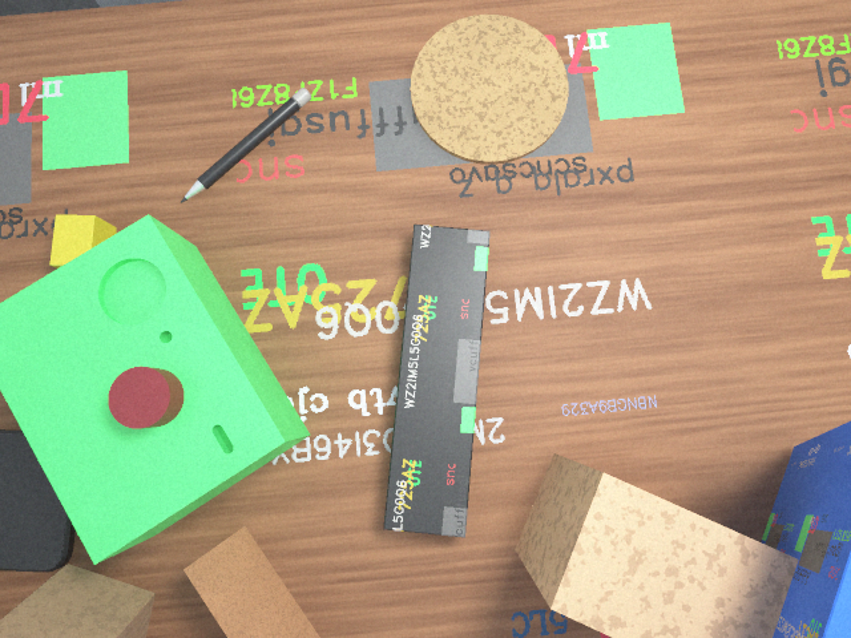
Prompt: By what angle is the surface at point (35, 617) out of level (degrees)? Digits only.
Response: 71

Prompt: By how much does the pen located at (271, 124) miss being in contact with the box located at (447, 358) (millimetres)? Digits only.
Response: 102

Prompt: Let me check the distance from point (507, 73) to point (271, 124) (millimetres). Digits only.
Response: 142

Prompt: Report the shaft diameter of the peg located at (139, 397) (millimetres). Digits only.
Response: 27

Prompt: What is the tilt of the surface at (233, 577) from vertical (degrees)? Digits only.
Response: 17

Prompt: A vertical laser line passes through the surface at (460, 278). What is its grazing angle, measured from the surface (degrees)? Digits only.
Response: 90

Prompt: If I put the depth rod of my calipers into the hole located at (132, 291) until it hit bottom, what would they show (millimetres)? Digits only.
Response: 5

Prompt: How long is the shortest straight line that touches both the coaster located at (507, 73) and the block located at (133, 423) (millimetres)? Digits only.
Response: 149

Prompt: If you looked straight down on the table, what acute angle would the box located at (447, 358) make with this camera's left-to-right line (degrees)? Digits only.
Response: 85

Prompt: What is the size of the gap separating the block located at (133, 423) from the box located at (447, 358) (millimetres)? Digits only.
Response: 46

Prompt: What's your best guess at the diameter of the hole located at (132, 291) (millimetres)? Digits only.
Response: 32

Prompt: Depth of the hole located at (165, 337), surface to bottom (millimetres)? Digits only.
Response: 7

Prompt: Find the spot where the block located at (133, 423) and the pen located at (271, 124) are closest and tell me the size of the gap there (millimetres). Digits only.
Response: 26

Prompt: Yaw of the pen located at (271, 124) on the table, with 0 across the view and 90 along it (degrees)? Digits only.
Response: 44

